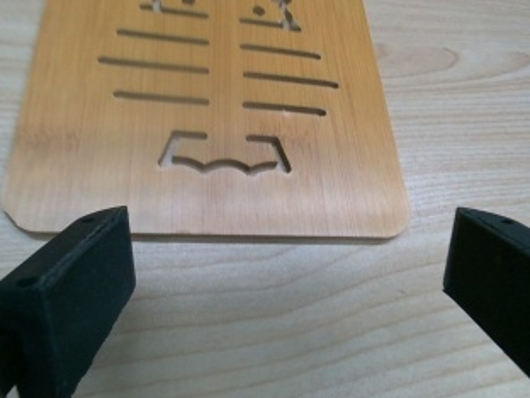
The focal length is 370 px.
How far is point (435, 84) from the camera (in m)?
0.176
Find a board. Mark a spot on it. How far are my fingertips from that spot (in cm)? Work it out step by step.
Where the fingertips would meet: at (282, 228), depth ≈ 11.4 cm
Board: at (204, 114), depth ≈ 13.9 cm
Forward = object depth - fingertip depth = 13.9 - 11.4 = 2.5 cm
Right of the fingertips ≈ -2.7 cm
Down from the fingertips ≈ -4.1 cm
Distance = √(forward² + right² + down²) = √(2.5² + (-2.7)² + (-4.1)²) = 5.5 cm
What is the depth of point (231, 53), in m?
0.153
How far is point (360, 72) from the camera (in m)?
0.164
